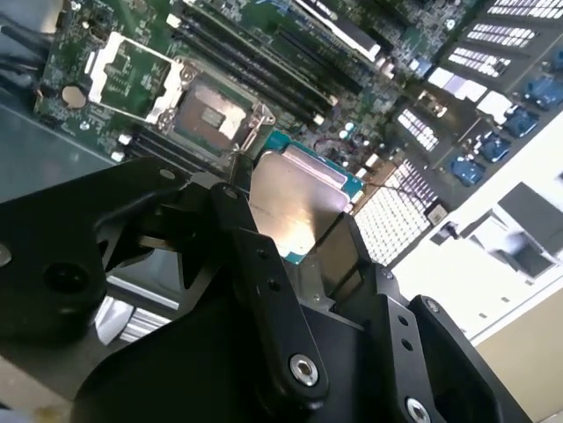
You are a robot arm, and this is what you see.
How long would a straight line from pixel (272, 160) to pixel (312, 16) be?
[a] 22.2 centimetres
[b] 35.3 centimetres
[c] 8.8 centimetres
[d] 14.0 centimetres
Answer: d
Straight-line distance, pixel (525, 229) to pixel (298, 159)?
[a] 27.6 centimetres
[b] 42.2 centimetres
[c] 64.7 centimetres
[d] 99.2 centimetres
Answer: a
quick q: pixel (478, 255) farther from cam than pixel (272, 160)?
[a] Yes
[b] No
Answer: a
Between pixel (298, 159) and pixel (525, 229), what's closest to the camera?
[a] pixel (298, 159)
[b] pixel (525, 229)
Answer: a
Please report the distance between the lens and pixel (436, 122).
[a] 48.5 centimetres
[b] 26.4 centimetres
[c] 14.4 centimetres
Answer: b
Depth reading at pixel (69, 185)?
[a] 1.0 centimetres
[b] 2.0 centimetres
[c] 8.0 centimetres
[d] 4.0 centimetres
Answer: c
distance from camera to pixel (312, 16)?
[a] 22.4 centimetres
[b] 31.9 centimetres
Answer: a
